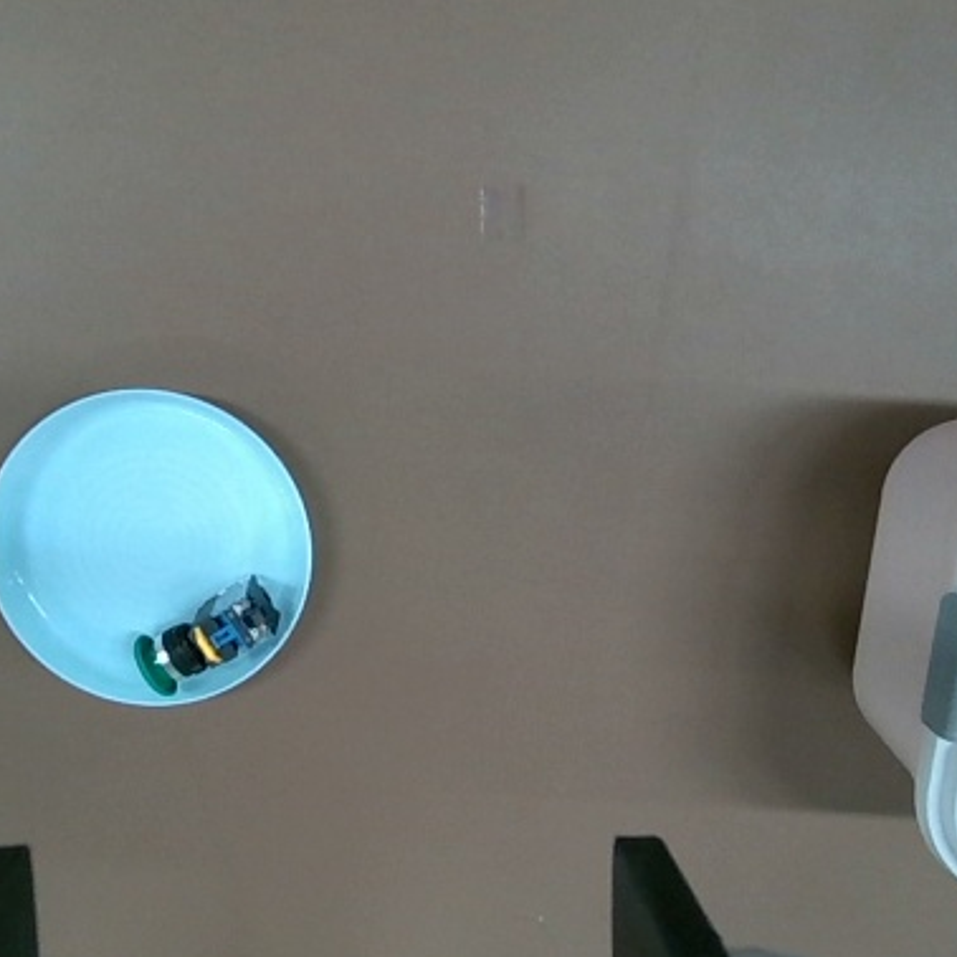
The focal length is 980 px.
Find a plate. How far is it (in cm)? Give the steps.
Position in the image: (122, 489)
Opposite edges: (30, 430), (264, 664)
Size in the image = sqrt((264 - 30)^2 + (664 - 430)^2) = 331 px
Actual size ≈ 18.9 cm
Depth = focal length * actual size / size in the image = 980 * 18.9 / 331 = 56.0 cm
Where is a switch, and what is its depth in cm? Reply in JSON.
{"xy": [208, 639], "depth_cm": 55.3}
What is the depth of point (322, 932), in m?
0.629
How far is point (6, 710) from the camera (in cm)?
59.6
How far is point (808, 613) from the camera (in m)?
0.582
